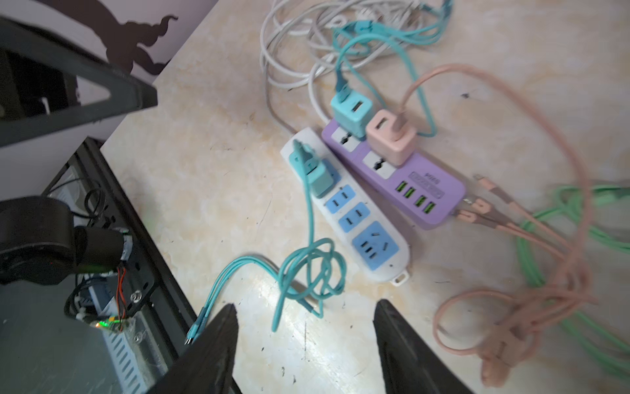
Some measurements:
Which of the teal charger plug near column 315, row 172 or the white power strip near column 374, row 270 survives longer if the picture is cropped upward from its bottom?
the teal charger plug
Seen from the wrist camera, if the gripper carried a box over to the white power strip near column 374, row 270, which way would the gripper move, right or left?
right
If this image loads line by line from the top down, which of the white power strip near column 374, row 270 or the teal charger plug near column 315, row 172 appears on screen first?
the teal charger plug
